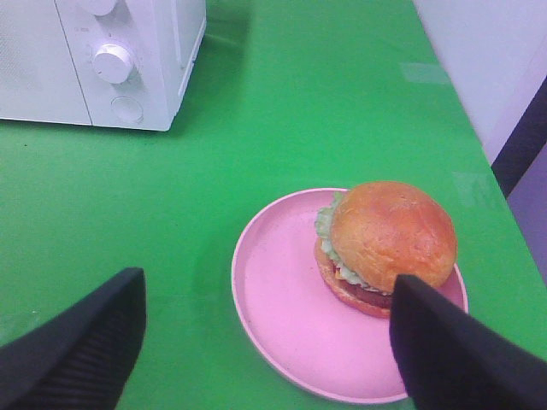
The remaining forward travel before the fingers are even with the burger at x=388, y=236 is 0.19 m.
The forward distance from the fingertips along the gripper's axis to the pink plate at x=282, y=290 is 0.23 m.
With respect to the gripper tips, the lateral displacement of the burger at x=388, y=236 is 0.09 m to the right.
